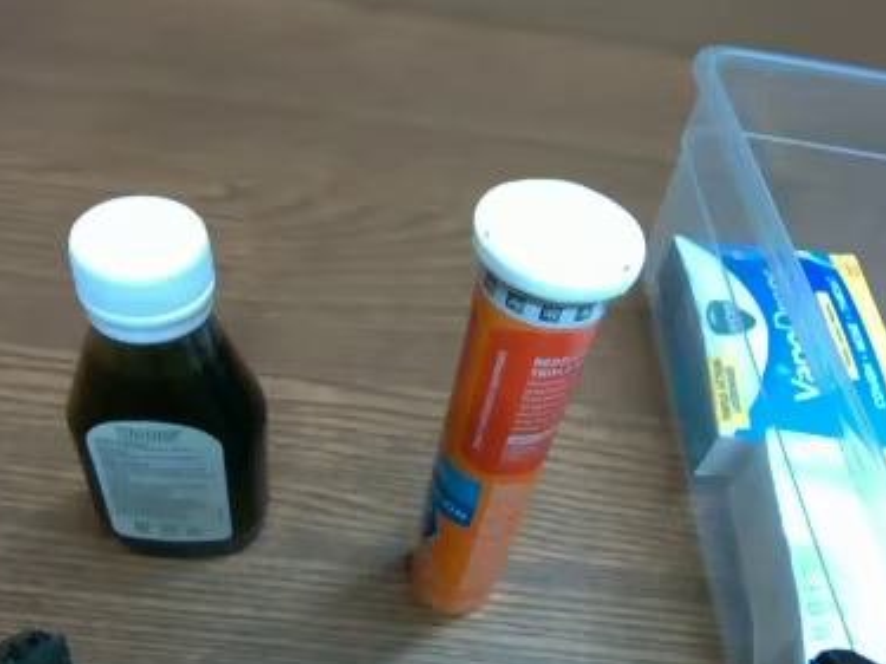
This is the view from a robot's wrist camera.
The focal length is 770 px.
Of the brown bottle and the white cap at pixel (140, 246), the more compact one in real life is the white cap.
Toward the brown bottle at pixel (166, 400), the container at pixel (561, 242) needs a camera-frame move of 0.09 meters to the left, 0.03 meters down and 0.04 meters forward.
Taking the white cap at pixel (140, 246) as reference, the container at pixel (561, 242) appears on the right side in the photo.
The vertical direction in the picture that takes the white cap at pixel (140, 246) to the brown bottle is down.
